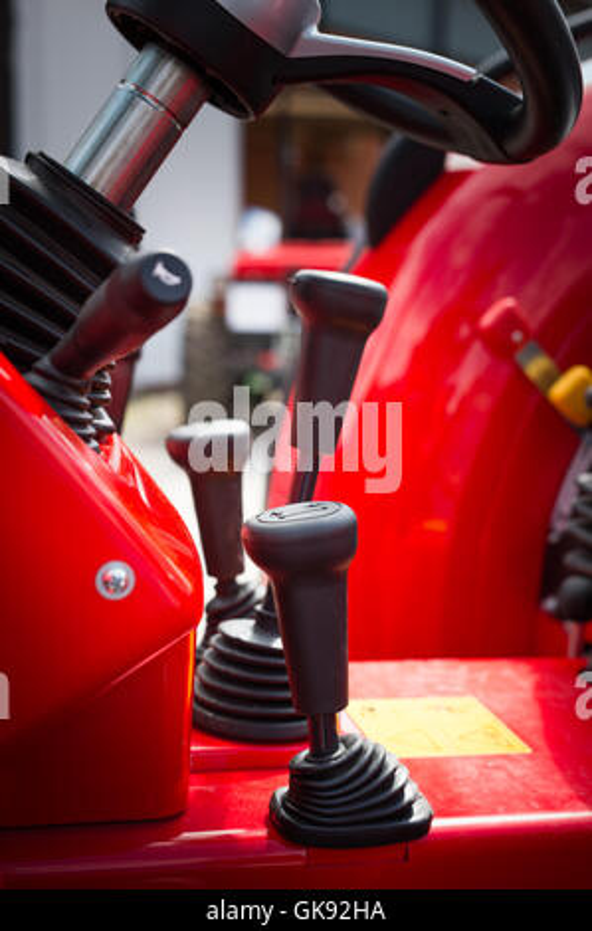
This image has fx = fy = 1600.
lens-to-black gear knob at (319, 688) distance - 33 inches.
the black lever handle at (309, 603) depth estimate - 33 inches.
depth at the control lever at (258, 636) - 40 inches.
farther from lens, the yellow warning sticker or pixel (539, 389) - Pixel (539, 389).
